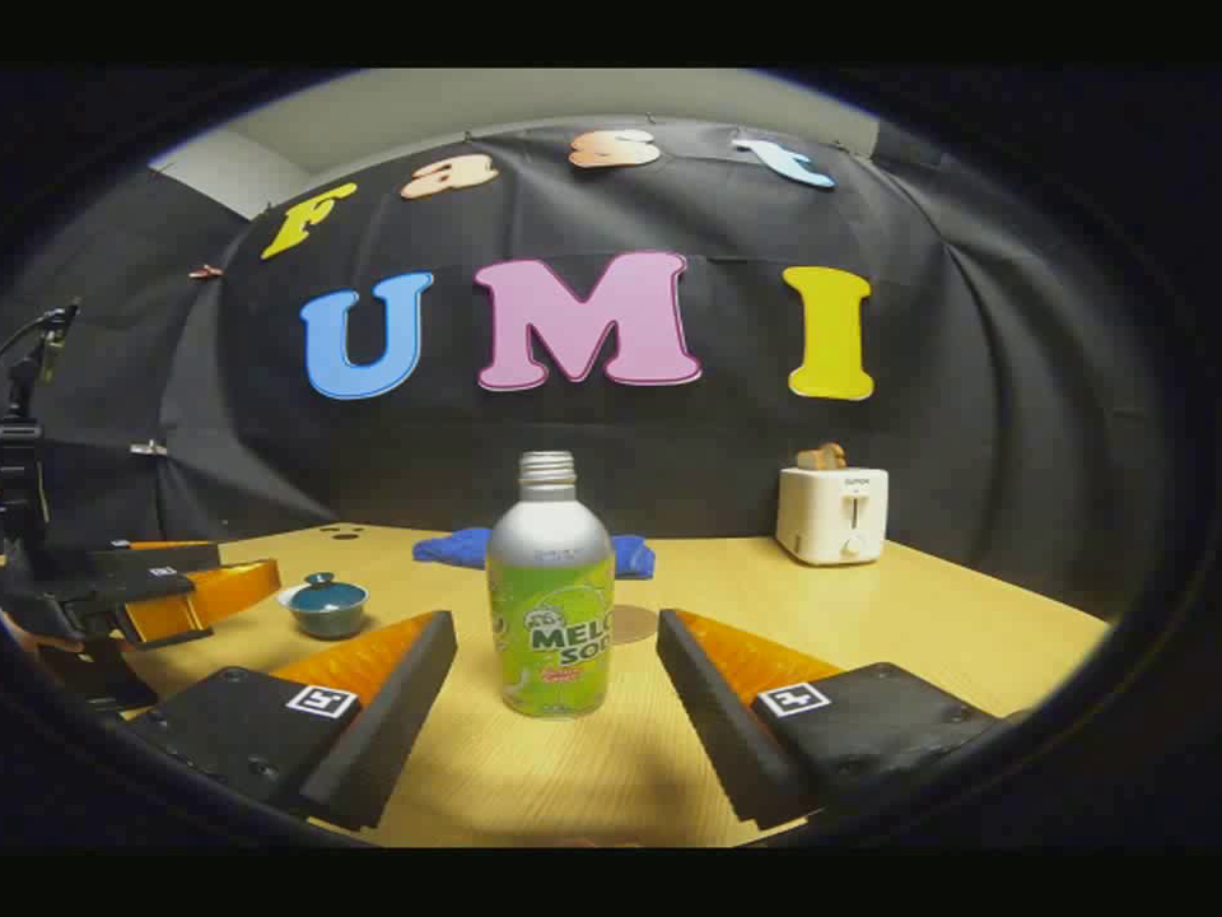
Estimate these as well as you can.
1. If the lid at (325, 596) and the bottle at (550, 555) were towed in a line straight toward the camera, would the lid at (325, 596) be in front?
no
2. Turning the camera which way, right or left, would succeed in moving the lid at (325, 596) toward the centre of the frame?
left
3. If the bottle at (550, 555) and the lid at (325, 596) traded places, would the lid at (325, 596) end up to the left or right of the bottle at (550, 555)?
right
